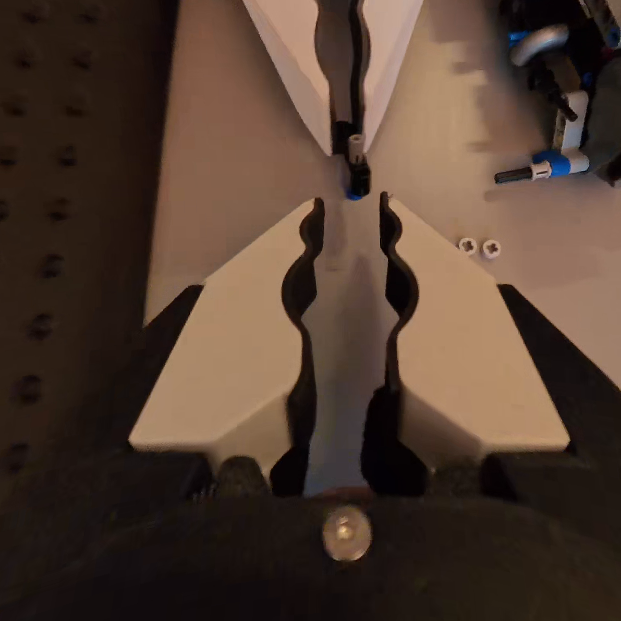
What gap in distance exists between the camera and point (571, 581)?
0.049 metres

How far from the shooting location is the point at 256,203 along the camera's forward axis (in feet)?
0.590

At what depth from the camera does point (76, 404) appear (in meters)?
0.163

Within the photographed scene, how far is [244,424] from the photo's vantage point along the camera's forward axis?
70mm

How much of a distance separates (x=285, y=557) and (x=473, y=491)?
2.6 cm

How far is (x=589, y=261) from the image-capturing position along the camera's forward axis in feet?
0.539

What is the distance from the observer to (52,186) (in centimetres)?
16.7

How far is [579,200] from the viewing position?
0.166 meters

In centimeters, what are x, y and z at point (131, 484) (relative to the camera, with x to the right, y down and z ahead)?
(-2.4, 2.2, 6.5)

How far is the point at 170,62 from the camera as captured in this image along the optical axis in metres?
0.186

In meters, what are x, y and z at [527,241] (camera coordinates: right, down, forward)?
(0.093, -0.030, 0.167)

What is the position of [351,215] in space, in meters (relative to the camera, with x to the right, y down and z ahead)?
(0.018, -0.043, 0.176)

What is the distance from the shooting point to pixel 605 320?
163 millimetres

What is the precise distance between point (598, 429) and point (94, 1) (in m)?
0.230
